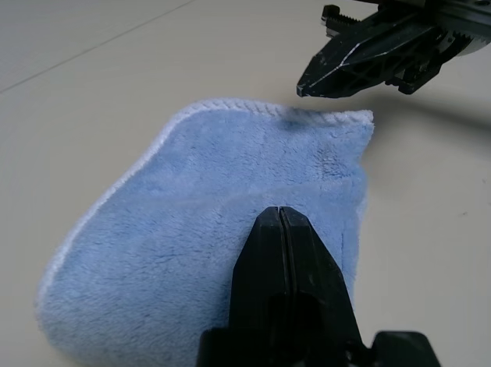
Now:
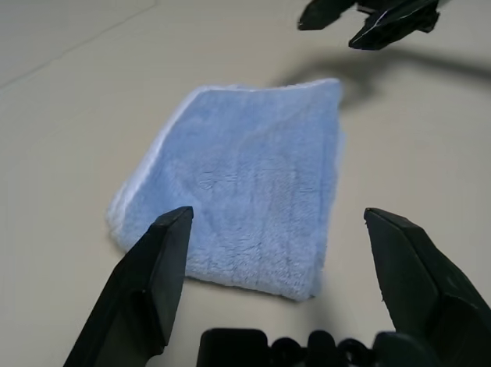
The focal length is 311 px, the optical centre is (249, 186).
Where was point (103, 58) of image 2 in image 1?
[110, 80]
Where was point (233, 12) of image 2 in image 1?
[255, 33]
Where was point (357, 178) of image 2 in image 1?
[390, 256]
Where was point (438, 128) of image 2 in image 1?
[487, 193]
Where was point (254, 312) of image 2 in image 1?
out of view
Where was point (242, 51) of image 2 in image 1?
[262, 79]
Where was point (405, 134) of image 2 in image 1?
[447, 198]
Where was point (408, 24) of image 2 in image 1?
moved
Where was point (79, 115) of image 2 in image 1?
[73, 148]
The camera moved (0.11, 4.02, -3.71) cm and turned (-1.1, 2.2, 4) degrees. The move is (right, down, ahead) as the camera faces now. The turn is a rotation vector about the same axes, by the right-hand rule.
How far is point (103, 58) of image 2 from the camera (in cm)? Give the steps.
In image 1: (110, 80)
Lens distortion: small
Without the rotation = (110, 80) rotated by (1.1, -2.2, -4) degrees = (87, 82)
Shift in y = 82 - 58 = 24 px
Pixels from centre = 82 - 186 = -104 px
Depth = (focal length × move down - pixels from centre × move ahead) / shift = (311 × 4.02 - (-104) × (-3.71)) / 24 = (1250.22 - 385.84) / 24 = 864.38 / 24 = 36.0 cm
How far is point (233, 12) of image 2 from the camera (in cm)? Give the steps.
In image 1: (255, 33)
Lens distortion: small
Without the rotation = (255, 33) rotated by (1.1, -2.2, -4) degrees = (232, 26)
Shift in y = 26 - 12 = 14 px
Pixels from centre = 26 - 186 = -160 px
Depth = (focal length × move down - pixels from centre × move ahead) / shift = (311 × 4.02 - (-160) × (-3.71)) / 14 = (1250.22 - 593.6) / 14 = 656.62 / 14 = 46.9 cm
